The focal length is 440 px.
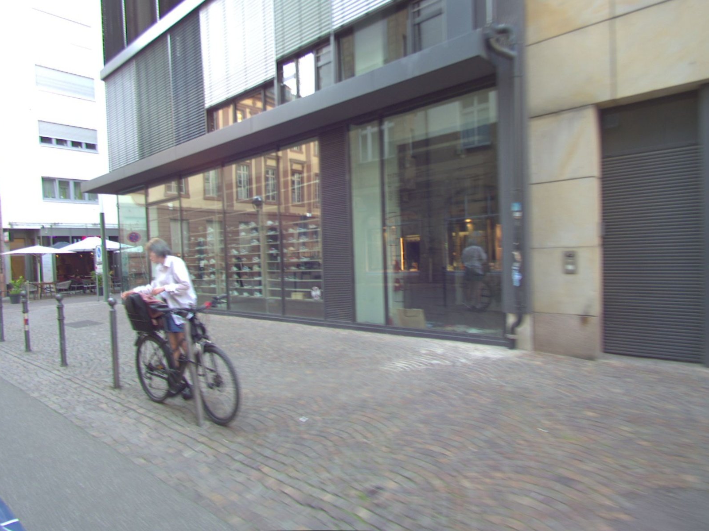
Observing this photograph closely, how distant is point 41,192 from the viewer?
72.6ft

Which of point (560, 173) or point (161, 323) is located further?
point (560, 173)

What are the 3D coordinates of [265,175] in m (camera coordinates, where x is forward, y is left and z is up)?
(9.48, 1.95, 1.92)

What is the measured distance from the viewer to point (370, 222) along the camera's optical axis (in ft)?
27.2

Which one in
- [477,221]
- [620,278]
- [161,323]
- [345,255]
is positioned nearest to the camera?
[161,323]

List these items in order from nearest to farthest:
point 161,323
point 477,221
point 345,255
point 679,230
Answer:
point 161,323, point 679,230, point 345,255, point 477,221

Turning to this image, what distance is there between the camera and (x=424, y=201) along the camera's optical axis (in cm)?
1850

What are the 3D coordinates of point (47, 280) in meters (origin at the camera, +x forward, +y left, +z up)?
(22.26, 16.21, -0.78)

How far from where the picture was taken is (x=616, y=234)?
580cm

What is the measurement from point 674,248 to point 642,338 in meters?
1.12

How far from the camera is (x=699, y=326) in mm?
5312

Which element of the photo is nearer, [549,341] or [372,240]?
[549,341]

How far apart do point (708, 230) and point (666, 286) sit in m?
0.73

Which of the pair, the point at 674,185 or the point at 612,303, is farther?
the point at 612,303

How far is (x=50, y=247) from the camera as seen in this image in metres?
22.3

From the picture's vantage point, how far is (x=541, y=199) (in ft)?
19.8

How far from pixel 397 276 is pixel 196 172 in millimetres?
7221

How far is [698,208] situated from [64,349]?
970 cm

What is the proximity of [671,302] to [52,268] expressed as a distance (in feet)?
85.6

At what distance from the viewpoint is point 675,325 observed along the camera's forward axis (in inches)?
215

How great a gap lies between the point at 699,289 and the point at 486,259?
6.26 meters

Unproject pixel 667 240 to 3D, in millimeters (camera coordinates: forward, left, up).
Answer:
(5543, -3712, 295)

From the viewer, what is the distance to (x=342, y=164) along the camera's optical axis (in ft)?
26.9
